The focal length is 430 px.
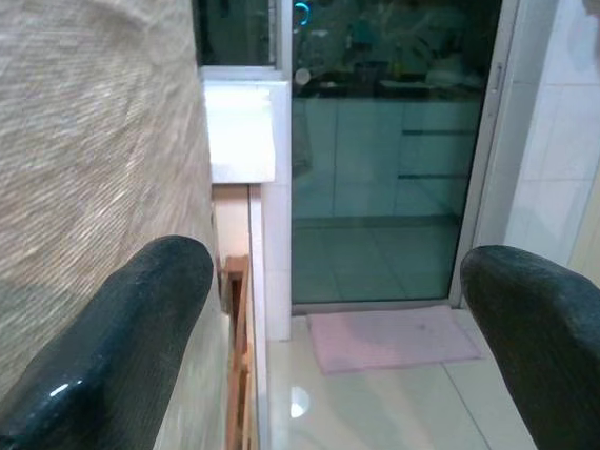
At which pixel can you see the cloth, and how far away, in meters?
[74, 174], 0.123 meters

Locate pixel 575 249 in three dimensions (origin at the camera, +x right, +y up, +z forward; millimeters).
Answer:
(816, -74, 1261)

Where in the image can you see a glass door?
(392, 122)

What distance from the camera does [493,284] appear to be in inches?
3.56

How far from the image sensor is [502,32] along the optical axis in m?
1.117

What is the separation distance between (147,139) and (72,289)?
8.7 cm

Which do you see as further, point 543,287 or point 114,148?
point 114,148

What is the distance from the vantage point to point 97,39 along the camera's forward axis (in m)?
0.140

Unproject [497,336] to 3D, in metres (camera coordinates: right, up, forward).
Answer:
(0.040, -0.023, 0.087)

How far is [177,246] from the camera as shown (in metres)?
0.093

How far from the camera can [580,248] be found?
1242 mm

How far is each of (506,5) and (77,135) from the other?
49.63 inches

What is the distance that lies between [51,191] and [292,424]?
1.076 m

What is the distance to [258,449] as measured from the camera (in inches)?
33.79

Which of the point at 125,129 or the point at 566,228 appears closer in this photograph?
the point at 125,129

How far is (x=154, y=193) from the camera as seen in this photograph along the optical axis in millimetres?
192

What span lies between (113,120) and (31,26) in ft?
0.150

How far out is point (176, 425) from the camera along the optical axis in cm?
21.1

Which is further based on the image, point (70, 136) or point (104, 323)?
point (70, 136)
